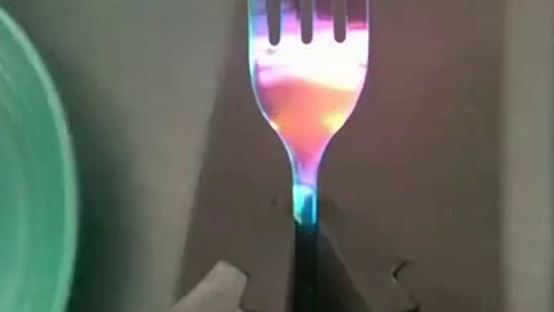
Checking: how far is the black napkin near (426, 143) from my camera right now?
roughly 8.3 inches
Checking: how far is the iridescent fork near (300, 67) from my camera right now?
roughly 4.2 inches
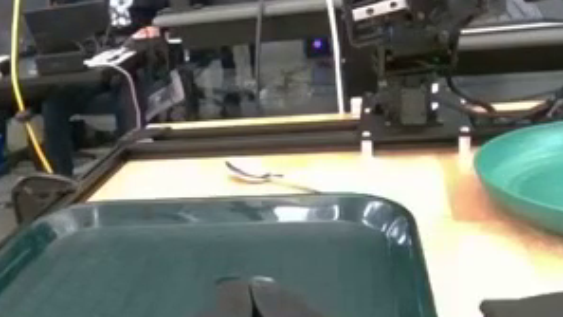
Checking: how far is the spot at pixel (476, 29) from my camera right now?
roughly 40.3 inches
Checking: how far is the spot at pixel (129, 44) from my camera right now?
roughly 87.4 inches
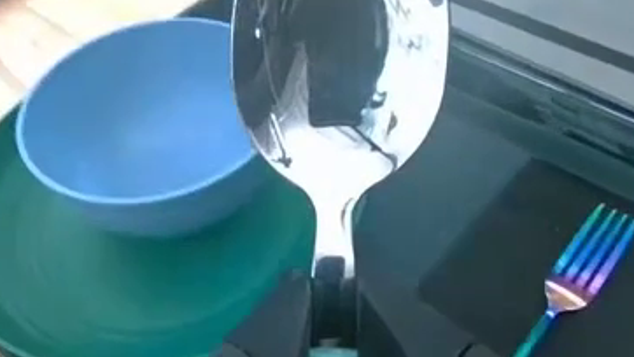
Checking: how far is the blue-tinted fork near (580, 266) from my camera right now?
roughly 13.0 inches
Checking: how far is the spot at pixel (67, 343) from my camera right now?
roughly 11.4 inches
